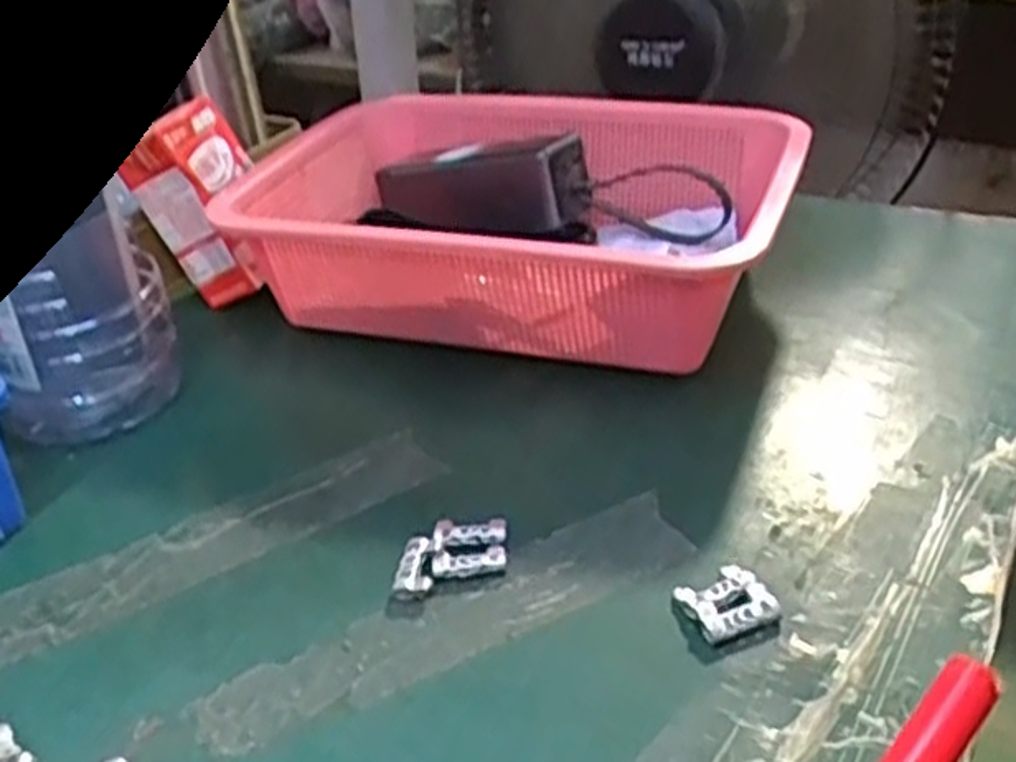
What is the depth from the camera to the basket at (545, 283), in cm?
61.0
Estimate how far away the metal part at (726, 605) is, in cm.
39.7
